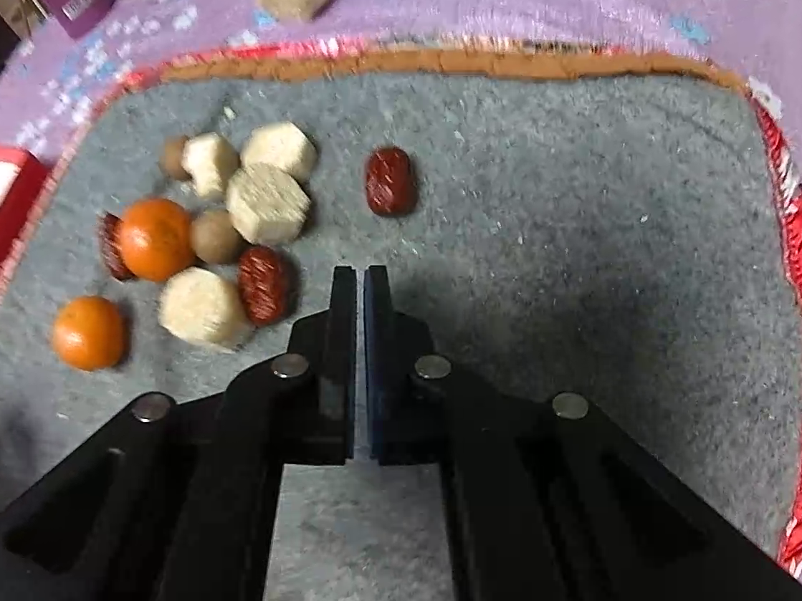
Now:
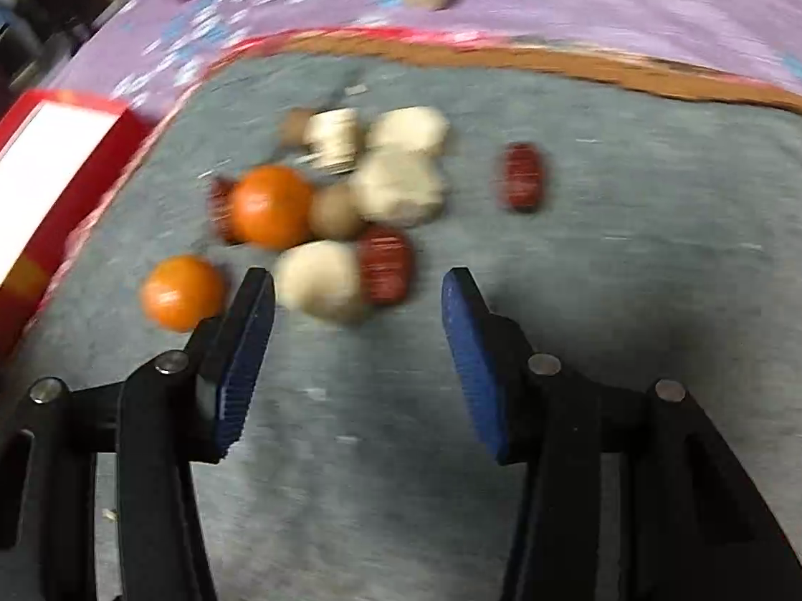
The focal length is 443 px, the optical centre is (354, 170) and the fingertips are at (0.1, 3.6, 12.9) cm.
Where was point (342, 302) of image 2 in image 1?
[224, 326]
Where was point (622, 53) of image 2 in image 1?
[493, 41]
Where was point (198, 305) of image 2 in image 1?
[101, 343]
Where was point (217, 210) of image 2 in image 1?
[110, 248]
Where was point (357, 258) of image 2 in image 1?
[234, 281]
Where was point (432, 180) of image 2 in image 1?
[300, 195]
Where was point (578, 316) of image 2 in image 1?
[461, 314]
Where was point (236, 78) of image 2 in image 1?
[121, 114]
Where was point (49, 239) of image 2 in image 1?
out of view
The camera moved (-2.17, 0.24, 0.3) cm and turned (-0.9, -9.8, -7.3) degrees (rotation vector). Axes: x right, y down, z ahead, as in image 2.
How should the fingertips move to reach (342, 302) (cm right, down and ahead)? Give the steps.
Match in image 1: (224, 326)
Lens distortion: too large to triangulate
Depth: about 13.6 cm
Right of the camera: about -0.4 cm
Down from the camera: about 4.2 cm
Offset = (right, down, depth) - fingertips = (-0.4, 4.2, 13.6) - (0.1, 3.6, 12.9) = (-0.5, 0.6, 0.7) cm
Would closing now pinch that exact spot? maybe
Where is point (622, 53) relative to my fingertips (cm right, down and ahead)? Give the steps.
Match in image 1: (493, 41)
Lens distortion: too large to triangulate
Depth: about 17.0 cm
Right of the camera: about 12.3 cm
Down from the camera: about -5.3 cm
Offset = (right, down, depth) - fingertips = (12.3, -5.3, 17.0) - (0.1, 3.6, 12.9) = (12.2, -8.9, 4.1) cm
Would closing now pinch that exact spot? no
